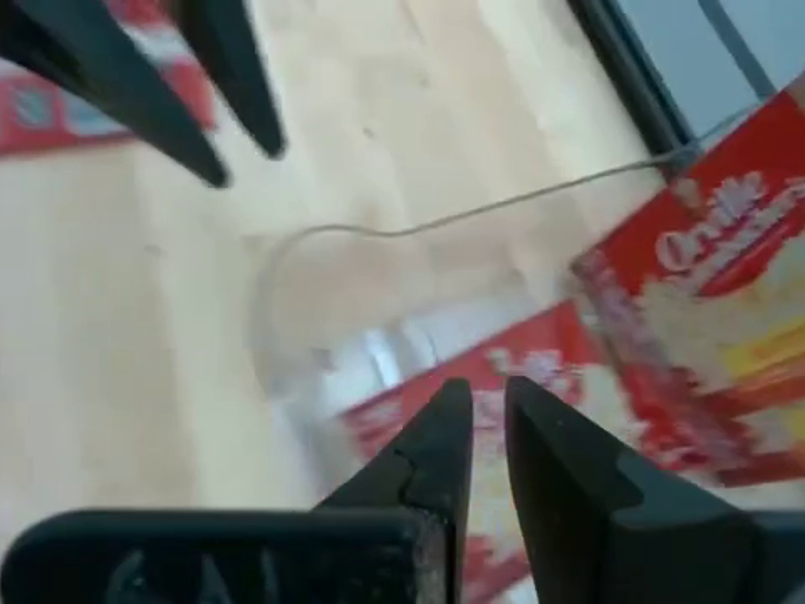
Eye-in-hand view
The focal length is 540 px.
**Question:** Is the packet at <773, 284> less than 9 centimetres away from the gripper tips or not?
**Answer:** no

